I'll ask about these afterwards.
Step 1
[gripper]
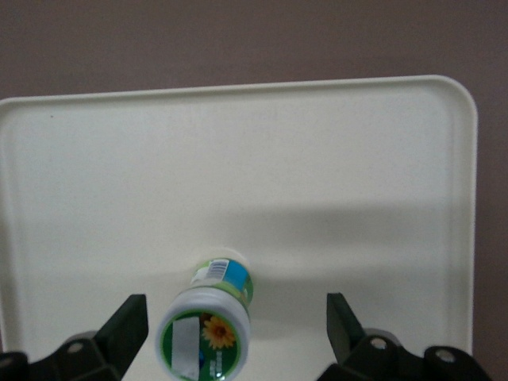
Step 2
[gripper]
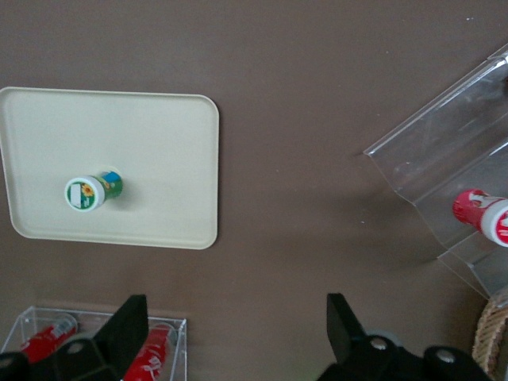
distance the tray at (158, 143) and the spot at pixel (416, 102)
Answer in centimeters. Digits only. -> 42.8
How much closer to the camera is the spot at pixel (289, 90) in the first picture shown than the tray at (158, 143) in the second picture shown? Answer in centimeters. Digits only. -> 28.1
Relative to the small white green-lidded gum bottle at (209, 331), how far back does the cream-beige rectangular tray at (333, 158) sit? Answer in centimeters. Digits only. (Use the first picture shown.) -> 7.0
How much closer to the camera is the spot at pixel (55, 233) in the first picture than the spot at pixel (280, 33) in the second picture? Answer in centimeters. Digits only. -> 21.8
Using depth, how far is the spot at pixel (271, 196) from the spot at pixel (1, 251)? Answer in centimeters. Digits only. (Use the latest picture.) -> 53.4
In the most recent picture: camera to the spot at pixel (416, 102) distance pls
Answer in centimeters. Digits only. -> 48.6
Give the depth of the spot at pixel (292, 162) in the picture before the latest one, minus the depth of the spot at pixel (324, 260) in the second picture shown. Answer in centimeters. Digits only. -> -31.0
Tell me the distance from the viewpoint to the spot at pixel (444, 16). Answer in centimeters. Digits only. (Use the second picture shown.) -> 45.7
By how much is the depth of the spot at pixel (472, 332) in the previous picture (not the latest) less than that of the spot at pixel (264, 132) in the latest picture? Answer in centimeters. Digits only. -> 25.5
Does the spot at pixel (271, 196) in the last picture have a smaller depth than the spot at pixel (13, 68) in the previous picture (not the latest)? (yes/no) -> No
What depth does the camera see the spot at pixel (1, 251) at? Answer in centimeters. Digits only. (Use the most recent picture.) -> 58.5
